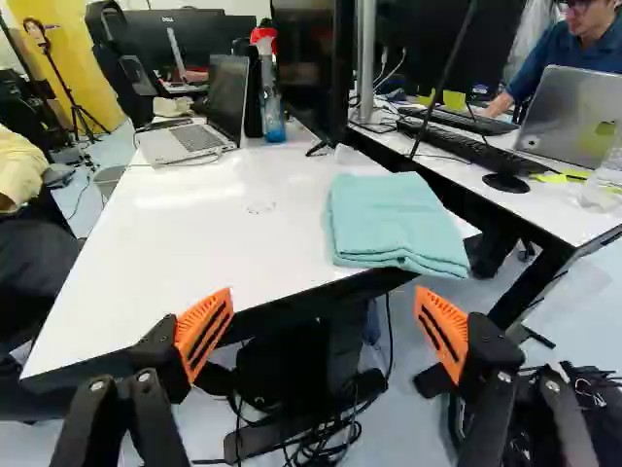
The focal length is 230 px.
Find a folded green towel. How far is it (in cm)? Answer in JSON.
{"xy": [395, 219], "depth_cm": 38.2}
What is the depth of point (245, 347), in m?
0.864
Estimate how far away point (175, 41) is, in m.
1.868
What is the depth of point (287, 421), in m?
0.788
